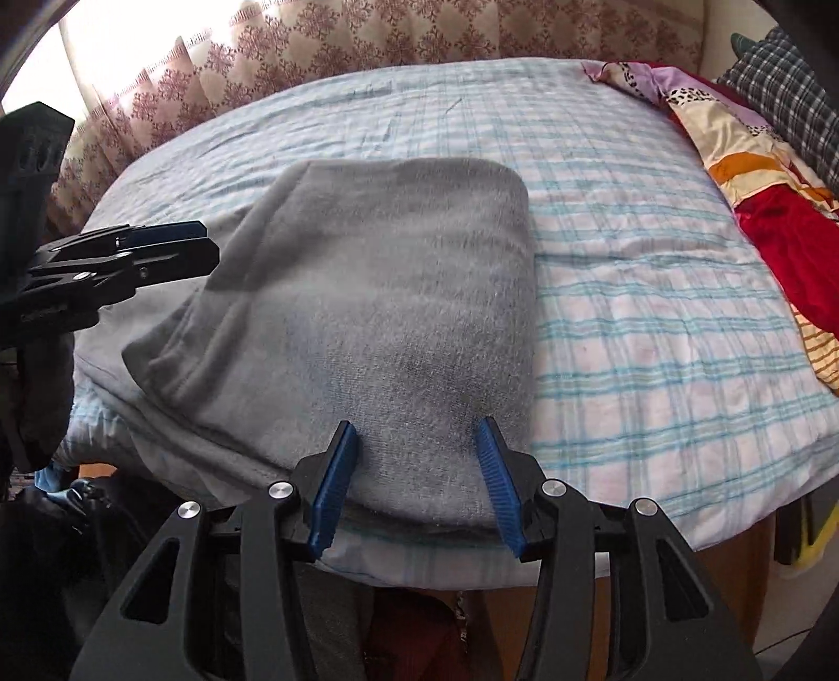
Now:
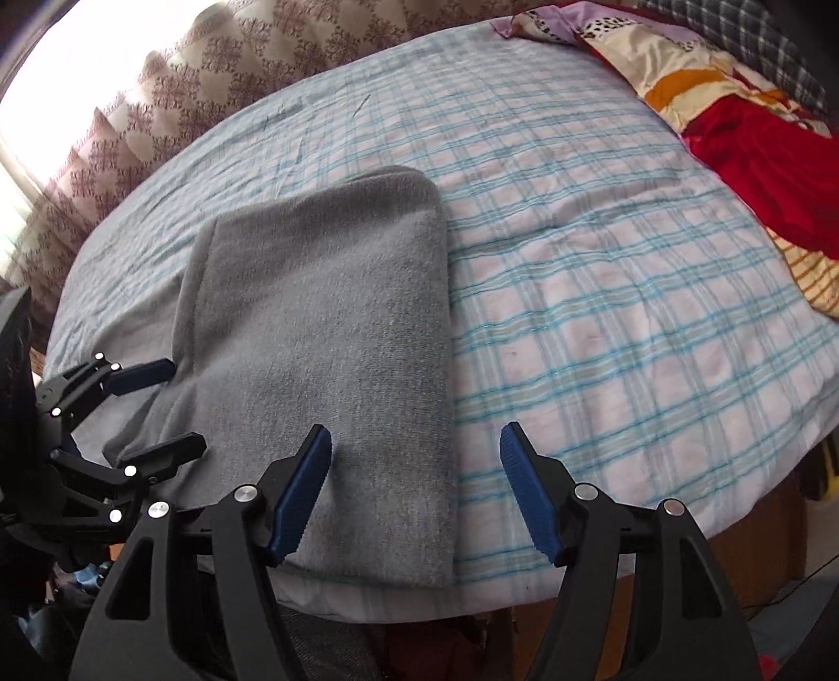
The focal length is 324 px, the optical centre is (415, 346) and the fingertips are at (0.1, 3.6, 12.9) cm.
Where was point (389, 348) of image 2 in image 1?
[493, 316]
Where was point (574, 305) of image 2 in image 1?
[635, 323]
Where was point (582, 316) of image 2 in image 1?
[640, 332]
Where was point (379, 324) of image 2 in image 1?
[483, 293]
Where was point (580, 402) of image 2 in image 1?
[635, 399]
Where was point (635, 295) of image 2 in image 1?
[681, 327]
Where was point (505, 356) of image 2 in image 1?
[577, 349]
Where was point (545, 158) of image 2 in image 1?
[619, 199]
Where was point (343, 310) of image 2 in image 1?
[443, 271]
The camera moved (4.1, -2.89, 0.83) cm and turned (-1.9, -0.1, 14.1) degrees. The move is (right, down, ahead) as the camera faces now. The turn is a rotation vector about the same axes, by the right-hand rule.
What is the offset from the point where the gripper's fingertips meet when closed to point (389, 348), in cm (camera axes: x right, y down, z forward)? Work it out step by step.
In image 1: (493, 316)
Lens distortion: small
With the camera's turn undone = (493, 316) rotated by (1.9, 0.1, -14.1) degrees = (483, 287)
Disparity in x = 483 − 389 = 94 px
Pixels from centre = 483 − 415 = 68 px
Depth = (focal length × move right − pixels from centre × move ahead) / disparity = (324 × 4.1 − 68 × 0.83) / 94 = (1328.4 − 56.44) / 94 = 1271.96 / 94 = 13.5 cm
Right of the camera = (x − centre x) × depth / focal length = (389 − 415) × 13.5 / 324 = -1.1 cm
Down from the camera = (y − centre y) × depth / focal length = (348 − 346) × 13.5 / 324 = 0.1 cm
From the fingertips = (right, down, depth) − fingertips = (-1.1, 0.1, 13.5) − (0.1, 3.6, 12.9) = (-1.2, -3.5, 0.6) cm
Between the fingers? no
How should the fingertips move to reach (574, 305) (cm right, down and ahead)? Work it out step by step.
In image 1: (635, 323)
Lens distortion: too large to triangulate
Depth by eye ≈ 14.7 cm
Right of the camera ≈ 8.0 cm
Down from the camera ≈ -2.0 cm
From the fingertips = (right, down, depth) − fingertips = (8.0, -2.0, 14.7) − (0.1, 3.6, 12.9) = (7.9, -5.6, 1.8) cm
Between the fingers? no
